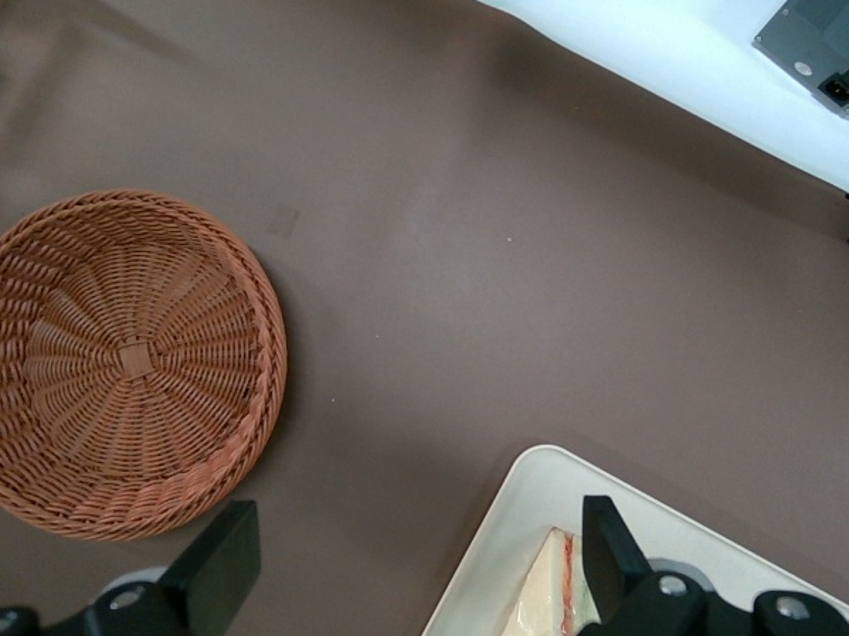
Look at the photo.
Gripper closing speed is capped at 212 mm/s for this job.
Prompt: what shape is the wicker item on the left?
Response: It's round, like a shallow bowl.

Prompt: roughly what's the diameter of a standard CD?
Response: A standard CD is 120 mm across.

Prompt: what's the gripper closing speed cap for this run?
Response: 212 mm/s

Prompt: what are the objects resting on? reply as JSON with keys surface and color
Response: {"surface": "smooth flat tabletop", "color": "greyish brown"}

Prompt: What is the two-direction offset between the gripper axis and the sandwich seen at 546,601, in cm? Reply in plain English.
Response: 9.3cm to the right and 26.6cm down to line up with the sandwich seen at 546,601.

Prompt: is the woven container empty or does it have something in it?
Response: The woven container is empty.

